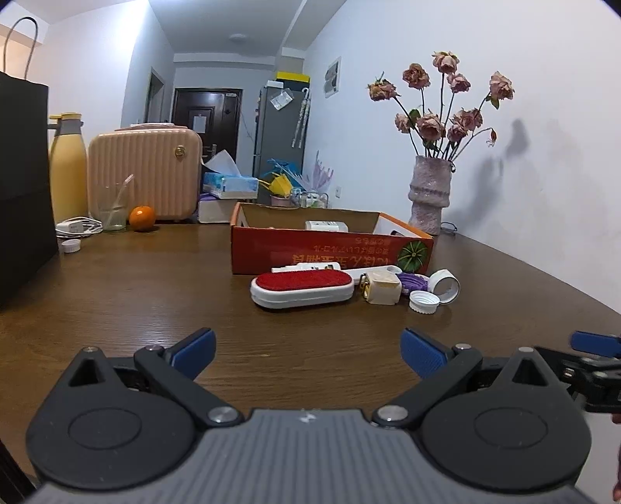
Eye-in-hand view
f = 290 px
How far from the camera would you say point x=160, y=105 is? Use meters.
Looks like 3.381 metres.
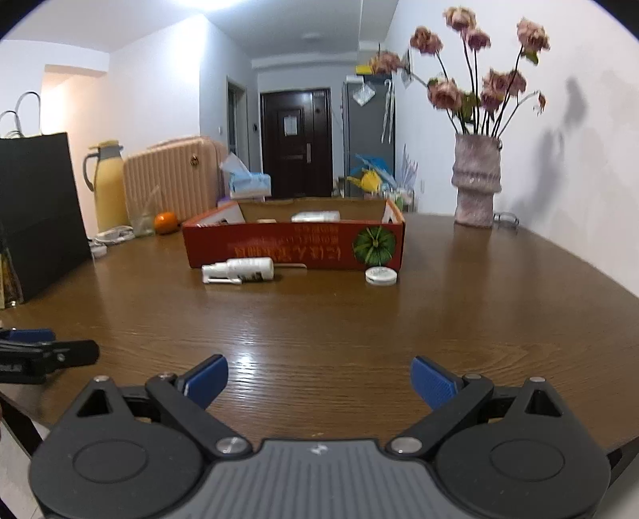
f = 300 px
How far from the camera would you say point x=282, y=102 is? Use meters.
Looks like 4.159 metres.
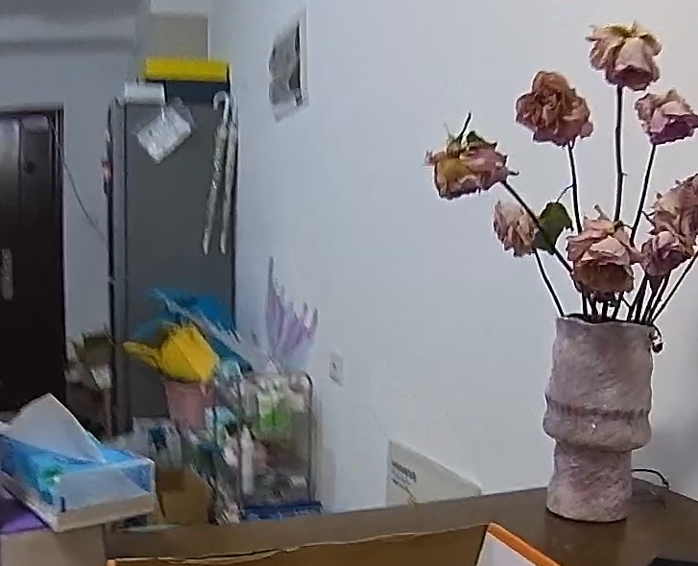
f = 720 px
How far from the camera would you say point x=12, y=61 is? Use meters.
Looks like 4.319 metres.
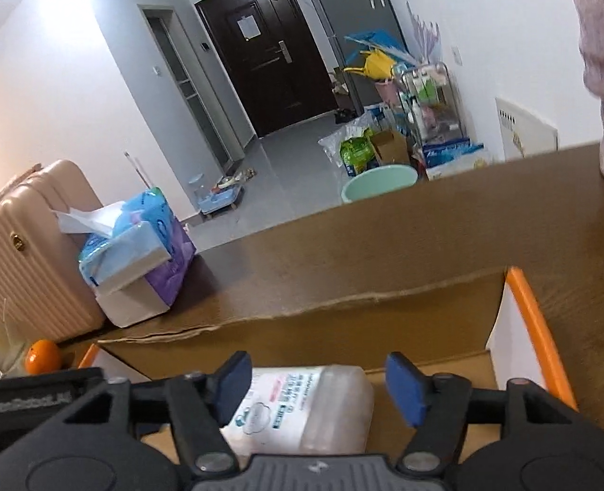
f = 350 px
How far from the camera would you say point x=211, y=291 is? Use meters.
Looks like 0.395 metres.
